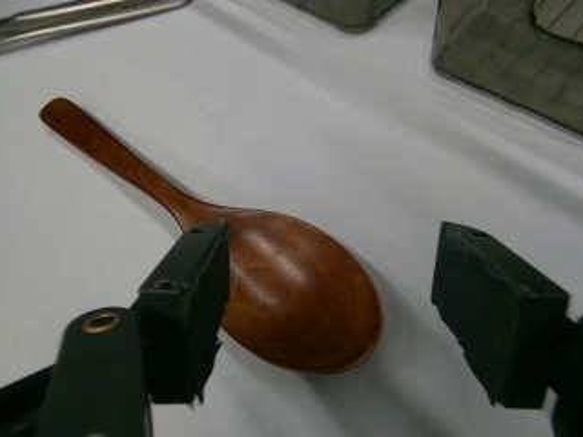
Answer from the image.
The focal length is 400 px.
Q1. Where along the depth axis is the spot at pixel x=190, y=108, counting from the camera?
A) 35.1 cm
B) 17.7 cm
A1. B

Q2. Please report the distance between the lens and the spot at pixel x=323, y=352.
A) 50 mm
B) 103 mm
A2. B

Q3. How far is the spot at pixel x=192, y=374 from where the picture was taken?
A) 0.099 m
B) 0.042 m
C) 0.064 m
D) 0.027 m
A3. C

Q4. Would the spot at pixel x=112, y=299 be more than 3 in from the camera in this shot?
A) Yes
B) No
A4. A

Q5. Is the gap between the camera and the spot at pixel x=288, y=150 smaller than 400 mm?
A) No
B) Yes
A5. B

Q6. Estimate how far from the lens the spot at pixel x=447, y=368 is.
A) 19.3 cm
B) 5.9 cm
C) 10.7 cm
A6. C

